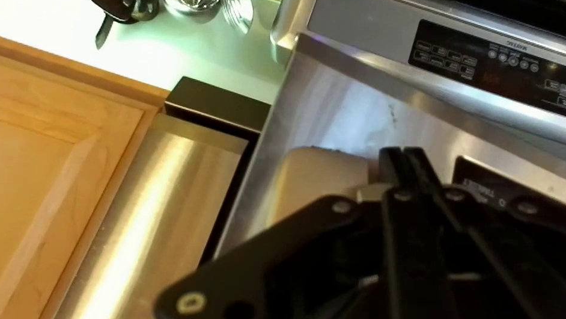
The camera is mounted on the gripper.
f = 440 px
### Compute the depth of pixel (178, 191) in camera coordinates. Give it in inches. Just the number.
13.0

### Camera-to-pixel (213, 206) range, in inches? Just the number.
12.8

### Depth-wise, which is further back, pixel (79, 307) or pixel (86, 206)?
pixel (86, 206)

### I'd like to know which is nearer the camera: pixel (413, 197) or pixel (188, 298).
pixel (188, 298)

